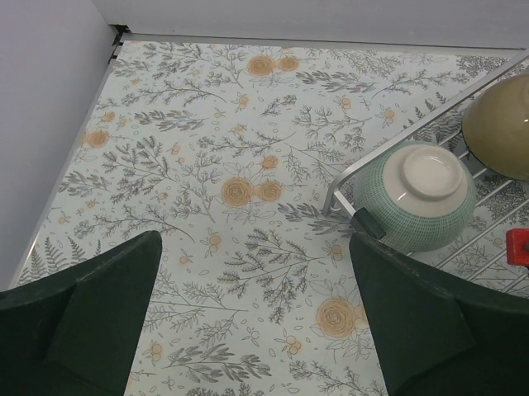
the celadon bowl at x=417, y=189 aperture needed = 9 centimeters
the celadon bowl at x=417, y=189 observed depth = 27 centimeters
